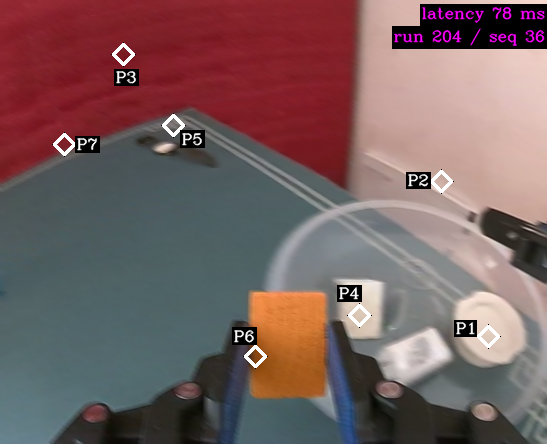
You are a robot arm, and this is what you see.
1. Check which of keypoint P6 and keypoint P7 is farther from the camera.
Keypoint P7
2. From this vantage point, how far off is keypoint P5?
0.552 meters
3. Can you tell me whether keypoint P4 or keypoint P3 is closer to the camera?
Keypoint P4
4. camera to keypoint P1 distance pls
0.179 meters
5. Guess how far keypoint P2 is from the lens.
0.763 meters
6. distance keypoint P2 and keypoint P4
0.702 meters
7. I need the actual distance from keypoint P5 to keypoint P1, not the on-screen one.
0.569 meters
